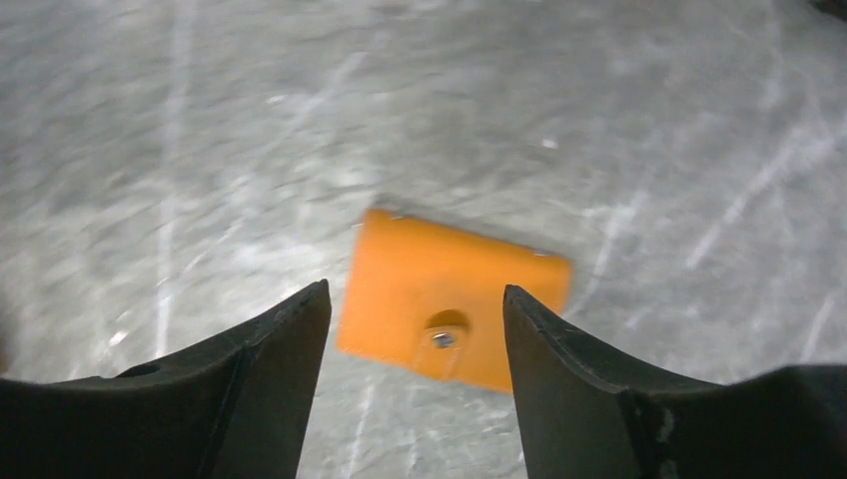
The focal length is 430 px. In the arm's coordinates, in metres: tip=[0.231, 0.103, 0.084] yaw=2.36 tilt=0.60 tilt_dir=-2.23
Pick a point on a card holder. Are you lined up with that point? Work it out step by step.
Card holder: at (453, 289)
Spot straight below the gripper: (432, 235)
Offset right in the picture ≈ 0.011 m
Offset up in the picture ≈ -0.027 m
Picture right, in the arm's axes = (cos(yaw), sin(yaw)) = (cos(2.36), sin(2.36)) = (-0.710, 0.704)
Picture up, in the arm's axes = (-sin(yaw), cos(yaw)) = (-0.704, -0.710)
Move = offset right * picture right + offset up * picture up = 0.011 * (-0.710, 0.704) + (-0.027) * (-0.704, -0.710) = (0.011, 0.027) m
Target = tip + move = (0.231, 0.103) + (0.011, 0.027) = (0.242, 0.130) m
Distance to move = sqrt(0.011^2 + 0.027^2) = 0.029 m
Lined up (within 0.02 m)? 0.029 >= 0.02, so no
